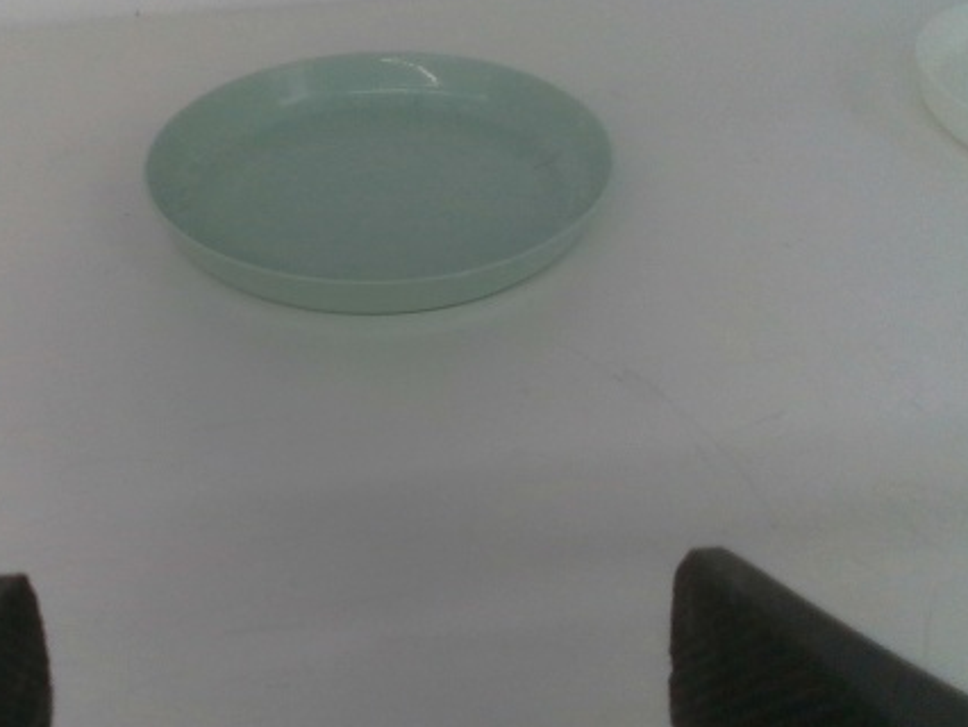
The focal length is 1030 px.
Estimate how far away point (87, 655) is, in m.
0.260
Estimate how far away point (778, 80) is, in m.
0.488
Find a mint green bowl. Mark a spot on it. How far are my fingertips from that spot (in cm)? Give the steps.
Where the fingertips would meet: at (377, 624), depth ≈ 11.9 cm
Mint green bowl: at (376, 182), depth ≈ 43.1 cm
Forward = object depth − fingertip depth = 43.1 − 11.9 = 31.2 cm
Right of the fingertips ≈ 0.9 cm
Down from the fingertips ≈ -11.0 cm
Distance = √(forward² + right² + down²) = √(31.2² + 0.9² + (-11.0)²) = 33.1 cm
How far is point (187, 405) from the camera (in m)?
0.332
